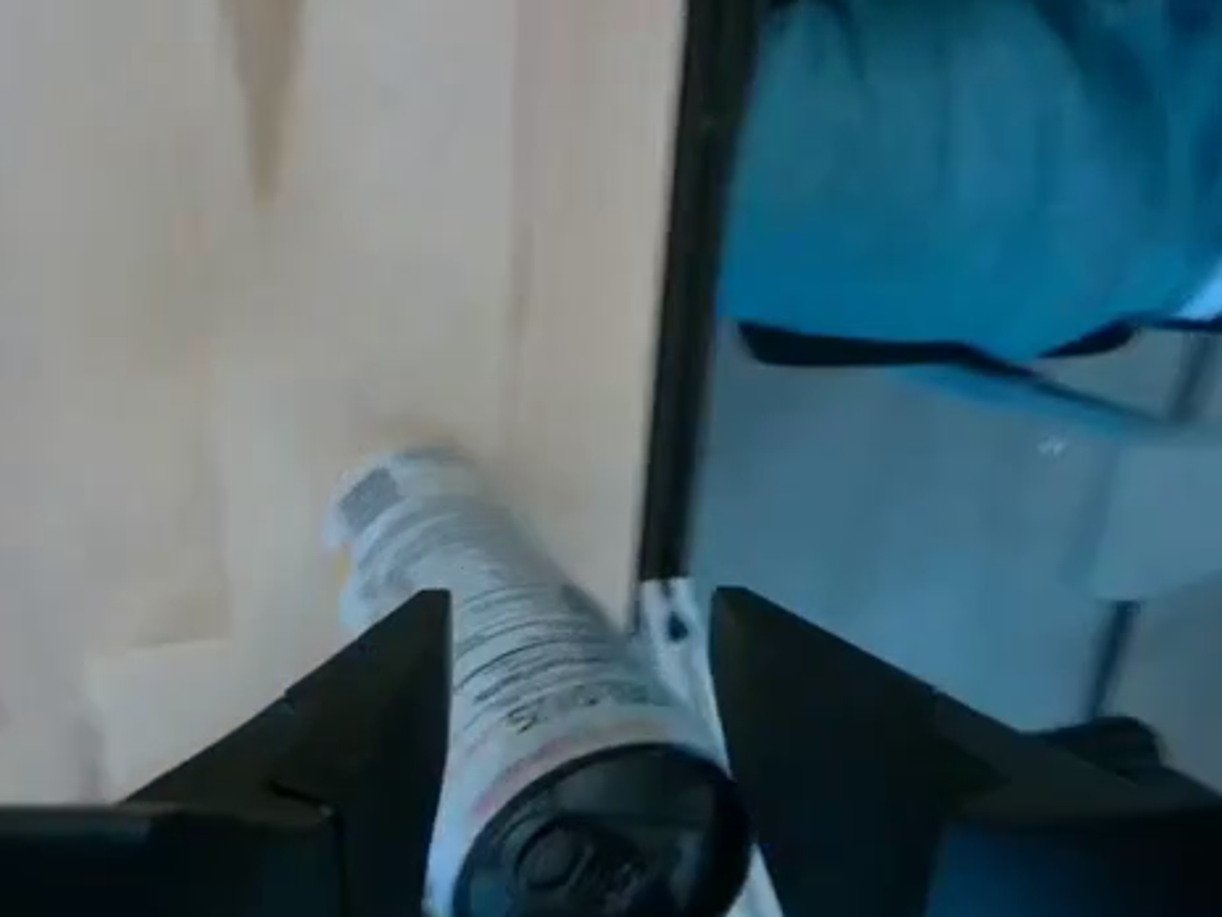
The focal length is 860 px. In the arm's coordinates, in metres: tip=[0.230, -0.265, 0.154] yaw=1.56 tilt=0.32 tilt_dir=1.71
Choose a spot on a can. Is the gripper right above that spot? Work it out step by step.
Can: at (591, 841)
Going straight down, the gripper lands at: (377, 390)
Error right in the image ~ 0.005 m
Error up in the image ~ -0.043 m
Image right, in the arm's axes = (cos(yaw), sin(yaw)) = (cos(1.56), sin(1.56)) = (0.011, 1.000)
Image up, in the arm's axes = (-sin(yaw), cos(yaw)) = (-1.000, 0.011)
Move = error right * image right + error up * image up = 0.005 * (0.011, 1.000) + (-0.043) * (-1.000, 0.011) = (0.043, 0.005) m
Goal = tip + move = (0.230, -0.265) + (0.043, 0.005) = (0.273, -0.260) m
Distance to move = sqrt(0.043**2 + 0.005**2) = 0.043 m
Lined up (within 0.02 m)? 0.043 >= 0.02, so no
